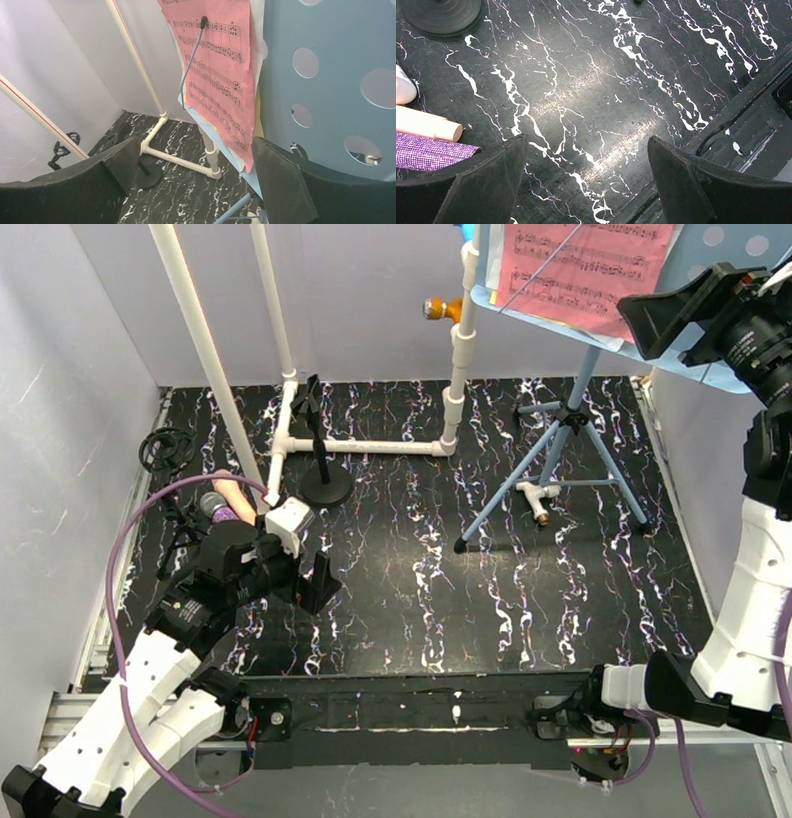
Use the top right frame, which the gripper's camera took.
Prompt: Give the depth of the pink microphone at (429, 126) relative to the camera. Answer in cm.
Response: 24.7

Prompt: Which way is the pink microphone at (429, 126) from the fingertips, left or right, and how far? Answer in cm.
Response: left: 19.7

